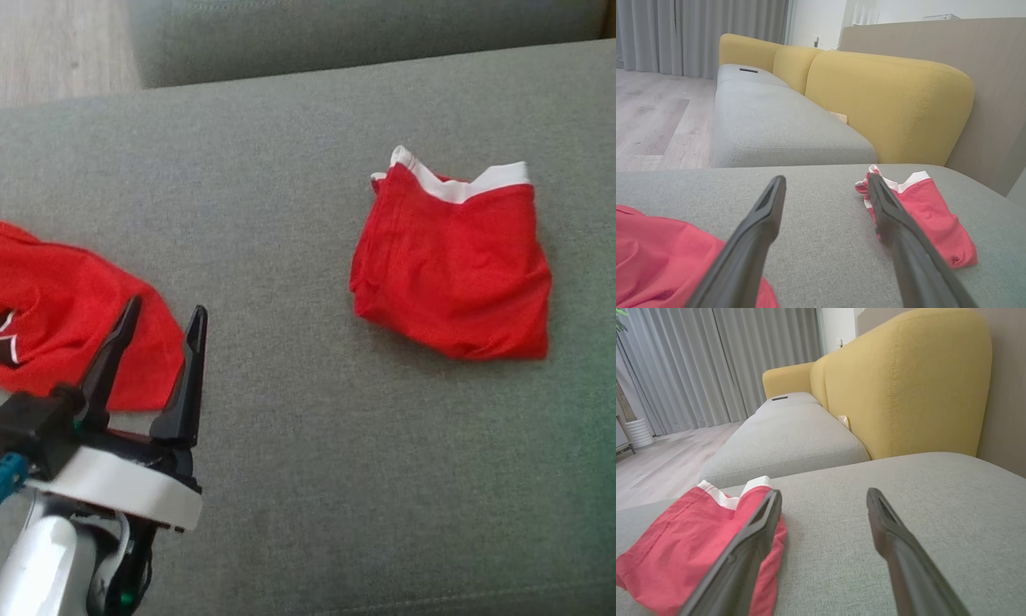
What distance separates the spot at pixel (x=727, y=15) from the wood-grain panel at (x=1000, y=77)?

349.0 cm

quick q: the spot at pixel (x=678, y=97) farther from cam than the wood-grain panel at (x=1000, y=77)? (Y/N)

Y

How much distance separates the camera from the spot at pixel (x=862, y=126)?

98.5 cm

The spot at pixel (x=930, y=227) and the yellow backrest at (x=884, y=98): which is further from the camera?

The yellow backrest at (x=884, y=98)

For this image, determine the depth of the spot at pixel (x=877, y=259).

25.3 cm

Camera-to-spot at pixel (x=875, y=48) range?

142.7 cm

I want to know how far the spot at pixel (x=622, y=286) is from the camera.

15.2 cm

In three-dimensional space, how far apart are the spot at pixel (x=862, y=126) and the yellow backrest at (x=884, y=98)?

16.9 cm

